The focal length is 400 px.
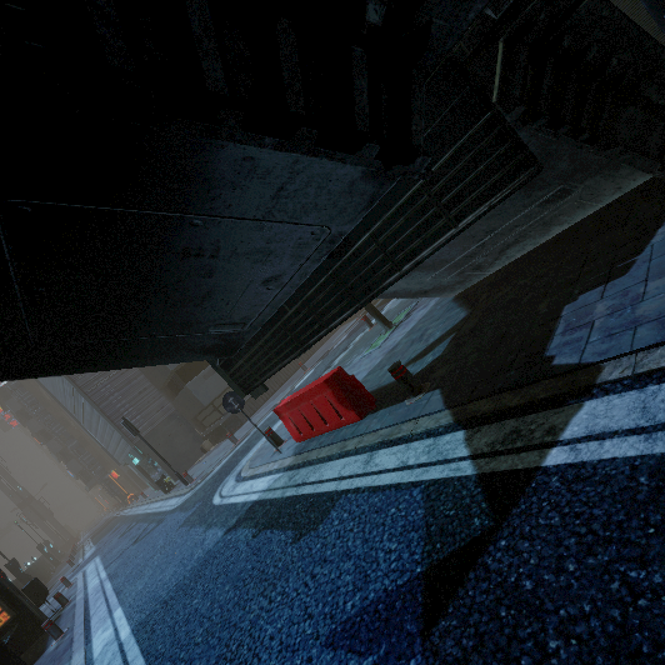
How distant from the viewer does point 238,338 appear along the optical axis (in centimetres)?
536

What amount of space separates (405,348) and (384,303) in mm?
11253

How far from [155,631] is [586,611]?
614 cm

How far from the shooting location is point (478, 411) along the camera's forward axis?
13.9 ft

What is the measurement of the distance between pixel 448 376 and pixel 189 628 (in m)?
4.73

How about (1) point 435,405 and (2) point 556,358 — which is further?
(1) point 435,405

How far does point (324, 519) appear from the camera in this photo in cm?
474

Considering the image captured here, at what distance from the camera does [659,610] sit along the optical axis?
1.72 meters

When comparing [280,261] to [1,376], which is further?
[1,376]

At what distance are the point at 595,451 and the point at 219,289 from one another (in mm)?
3329

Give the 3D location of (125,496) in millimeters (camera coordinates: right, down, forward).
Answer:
(-20499, 16217, 38043)

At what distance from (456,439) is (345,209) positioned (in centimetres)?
256

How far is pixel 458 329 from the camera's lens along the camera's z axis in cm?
712

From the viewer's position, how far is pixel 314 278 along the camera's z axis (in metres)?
4.17

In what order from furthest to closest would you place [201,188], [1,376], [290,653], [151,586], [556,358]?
[151,586]
[1,376]
[556,358]
[290,653]
[201,188]

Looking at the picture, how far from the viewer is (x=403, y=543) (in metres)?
3.32

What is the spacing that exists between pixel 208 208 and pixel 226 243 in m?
0.47

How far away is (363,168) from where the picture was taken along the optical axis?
256 cm

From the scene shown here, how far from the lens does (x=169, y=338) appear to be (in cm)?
469

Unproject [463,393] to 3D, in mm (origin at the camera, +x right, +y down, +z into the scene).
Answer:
(1553, 725, 4809)

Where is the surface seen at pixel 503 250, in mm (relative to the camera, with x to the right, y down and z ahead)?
(3152, -1514, 7635)

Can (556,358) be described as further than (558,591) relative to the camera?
Yes

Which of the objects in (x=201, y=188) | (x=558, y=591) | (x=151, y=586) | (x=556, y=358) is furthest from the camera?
(x=151, y=586)
